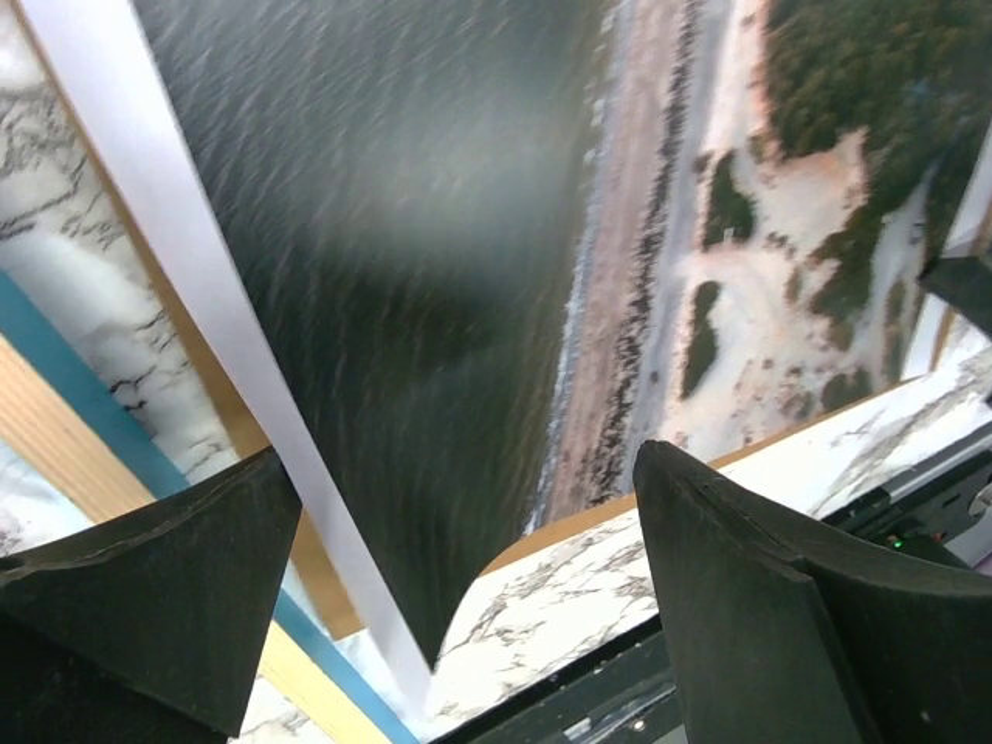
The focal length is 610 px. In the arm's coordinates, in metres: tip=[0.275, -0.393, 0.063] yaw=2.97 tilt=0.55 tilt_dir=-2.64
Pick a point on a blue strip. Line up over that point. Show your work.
Blue strip: at (25, 326)
Spot straight below the gripper: (424, 385)
Error right in the picture ≈ -0.086 m
Error up in the picture ≈ 0.039 m
Picture right, in the arm's axes = (cos(yaw), sin(yaw)) = (cos(2.97), sin(2.97)) = (-0.985, 0.171)
Picture up, in the arm's axes = (-sin(yaw), cos(yaw)) = (-0.171, -0.985)
Move = error right × picture right + error up × picture up = -0.086 × (-0.985, 0.171) + 0.039 × (-0.171, -0.985) = (0.078, -0.053) m
Goal = tip + move = (0.275, -0.393) + (0.078, -0.053) = (0.353, -0.446) m
Distance to move = √(0.078² + (-0.053)²) = 0.094 m
Already lined up (within 0.02 m)? 0.094 ≥ 0.02, so no
